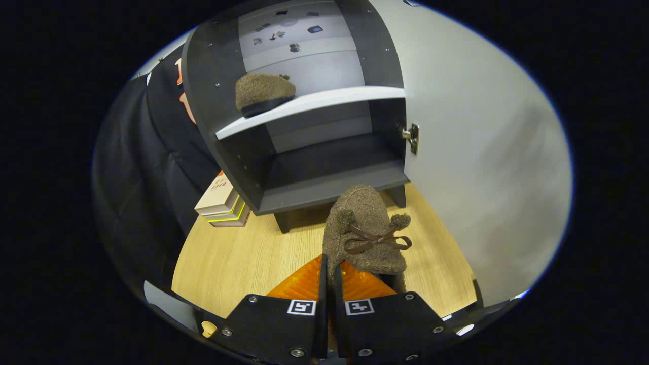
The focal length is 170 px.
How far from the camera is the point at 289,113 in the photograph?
21.3cm

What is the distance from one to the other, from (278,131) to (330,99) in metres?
0.330

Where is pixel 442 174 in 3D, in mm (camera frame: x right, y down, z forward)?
(152, -23, 184)

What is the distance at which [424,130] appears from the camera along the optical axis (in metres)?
0.195

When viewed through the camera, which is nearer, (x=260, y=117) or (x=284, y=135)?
(x=260, y=117)

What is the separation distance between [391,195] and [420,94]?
0.991 ft

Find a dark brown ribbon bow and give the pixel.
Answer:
[380, 239]

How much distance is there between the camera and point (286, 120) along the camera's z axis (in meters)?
0.464

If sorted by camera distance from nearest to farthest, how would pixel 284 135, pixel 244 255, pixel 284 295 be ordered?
pixel 284 295
pixel 244 255
pixel 284 135

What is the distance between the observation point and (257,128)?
15.57 inches

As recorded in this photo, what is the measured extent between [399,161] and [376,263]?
0.987 feet

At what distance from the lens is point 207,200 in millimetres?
433

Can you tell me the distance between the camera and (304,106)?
0.209 metres

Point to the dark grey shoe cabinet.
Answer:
[203, 101]

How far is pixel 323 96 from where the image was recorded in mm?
235

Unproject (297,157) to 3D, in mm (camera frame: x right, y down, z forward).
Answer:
(-93, -106, 475)

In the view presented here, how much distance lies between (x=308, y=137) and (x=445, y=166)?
0.434 m

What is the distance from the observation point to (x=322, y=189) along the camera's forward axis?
0.330 m
